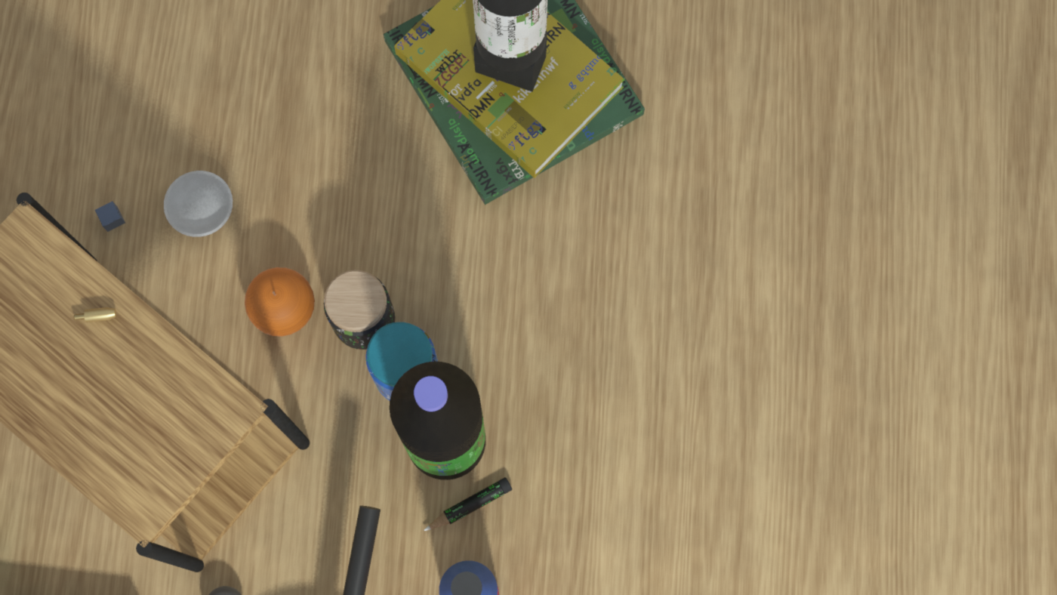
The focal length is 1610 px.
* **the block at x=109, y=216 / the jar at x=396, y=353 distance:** 0.39 m
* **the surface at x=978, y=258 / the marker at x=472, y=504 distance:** 0.64 m
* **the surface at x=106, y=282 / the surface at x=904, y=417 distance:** 0.87 m
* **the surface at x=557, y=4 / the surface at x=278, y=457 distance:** 0.61 m
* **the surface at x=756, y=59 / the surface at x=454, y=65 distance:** 0.35 m
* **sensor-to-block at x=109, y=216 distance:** 1.81 m
